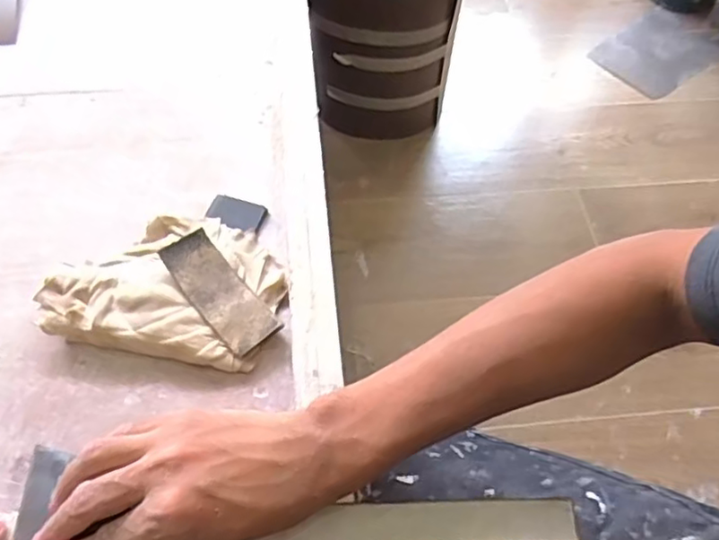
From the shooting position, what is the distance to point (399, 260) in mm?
995

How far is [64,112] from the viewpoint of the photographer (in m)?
0.632

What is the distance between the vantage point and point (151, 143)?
626 millimetres

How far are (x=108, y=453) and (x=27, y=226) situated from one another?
1.018 feet

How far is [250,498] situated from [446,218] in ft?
2.480

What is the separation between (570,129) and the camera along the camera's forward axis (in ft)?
3.795

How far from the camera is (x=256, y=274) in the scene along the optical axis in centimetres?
54.5

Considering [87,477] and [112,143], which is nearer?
[87,477]

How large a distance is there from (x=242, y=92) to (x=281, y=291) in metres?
0.249

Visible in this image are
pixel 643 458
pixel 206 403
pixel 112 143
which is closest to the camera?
pixel 206 403

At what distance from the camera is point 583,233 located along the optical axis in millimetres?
1031

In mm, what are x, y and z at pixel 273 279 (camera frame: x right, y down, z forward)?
(-74, 8, 540)

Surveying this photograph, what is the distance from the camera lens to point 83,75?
2.157ft

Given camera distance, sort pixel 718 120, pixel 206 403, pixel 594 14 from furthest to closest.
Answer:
pixel 594 14, pixel 718 120, pixel 206 403

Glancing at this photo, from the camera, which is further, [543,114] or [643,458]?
[543,114]

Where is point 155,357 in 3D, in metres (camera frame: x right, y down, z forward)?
(-0.162, 0.069, 0.499)

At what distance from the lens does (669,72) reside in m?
1.267

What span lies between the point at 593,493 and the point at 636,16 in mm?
1162

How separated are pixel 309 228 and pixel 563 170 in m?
0.714

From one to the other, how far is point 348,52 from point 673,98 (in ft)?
2.153

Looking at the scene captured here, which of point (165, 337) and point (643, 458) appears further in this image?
point (643, 458)

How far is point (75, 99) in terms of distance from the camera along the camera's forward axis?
64.2 centimetres

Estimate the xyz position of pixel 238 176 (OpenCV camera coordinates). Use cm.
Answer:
(-11.8, -9.1, 60.9)
